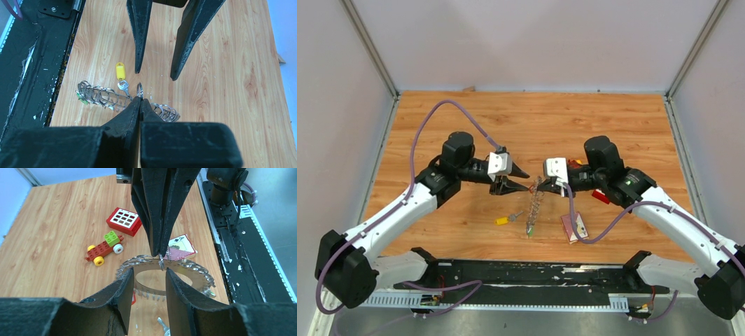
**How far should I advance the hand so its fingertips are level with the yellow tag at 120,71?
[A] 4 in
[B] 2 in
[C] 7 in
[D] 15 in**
[C] 7 in

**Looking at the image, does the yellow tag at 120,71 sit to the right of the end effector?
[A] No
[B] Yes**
[A] No

